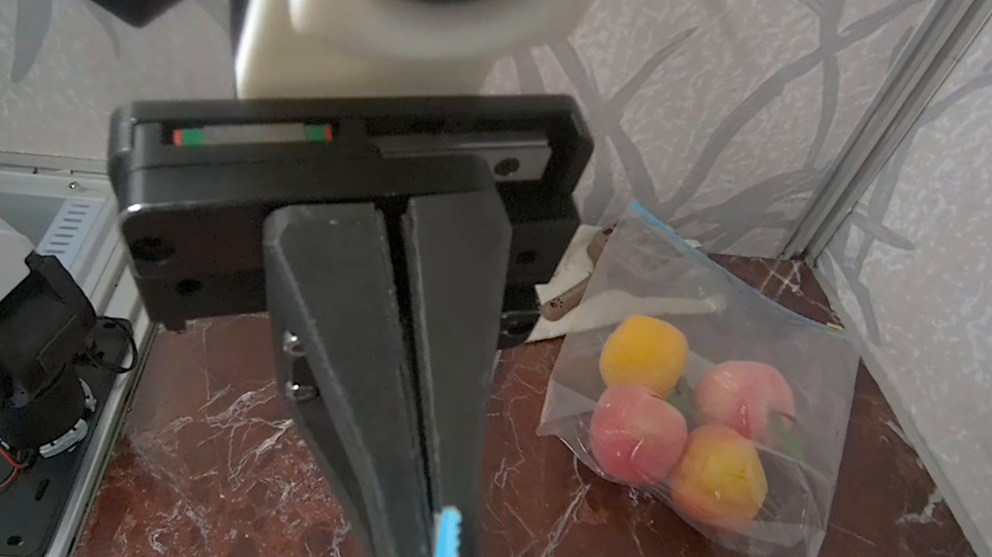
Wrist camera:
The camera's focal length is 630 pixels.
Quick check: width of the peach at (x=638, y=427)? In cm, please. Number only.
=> 6.8
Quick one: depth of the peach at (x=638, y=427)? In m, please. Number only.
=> 0.475
